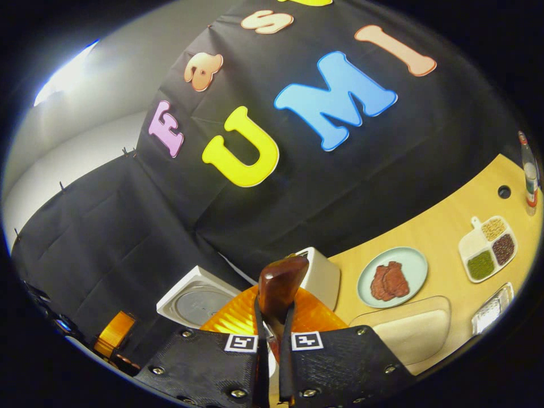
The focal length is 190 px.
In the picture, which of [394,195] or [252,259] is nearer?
[394,195]

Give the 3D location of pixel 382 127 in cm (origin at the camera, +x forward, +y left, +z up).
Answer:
(43.9, -34.2, 27.1)

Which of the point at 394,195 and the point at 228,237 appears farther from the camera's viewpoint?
the point at 228,237

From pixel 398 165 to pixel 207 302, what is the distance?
0.735 m

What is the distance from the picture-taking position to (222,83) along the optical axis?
55.2 centimetres

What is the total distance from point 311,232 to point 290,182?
250 millimetres

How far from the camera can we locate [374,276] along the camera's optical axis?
42.6 centimetres

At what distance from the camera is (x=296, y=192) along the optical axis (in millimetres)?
676

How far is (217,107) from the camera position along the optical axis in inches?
24.28

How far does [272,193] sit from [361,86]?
55.3 cm

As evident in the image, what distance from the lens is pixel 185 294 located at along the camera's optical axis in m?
0.372

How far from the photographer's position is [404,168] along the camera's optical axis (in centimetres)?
46.9

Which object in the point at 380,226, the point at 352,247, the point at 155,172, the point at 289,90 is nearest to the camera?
the point at 289,90

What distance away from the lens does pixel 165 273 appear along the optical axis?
0.939 meters

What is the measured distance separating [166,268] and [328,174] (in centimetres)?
108.4

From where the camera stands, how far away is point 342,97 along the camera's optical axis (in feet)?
1.455

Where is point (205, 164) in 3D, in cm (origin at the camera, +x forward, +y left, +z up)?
(75.6, 29.4, 20.3)
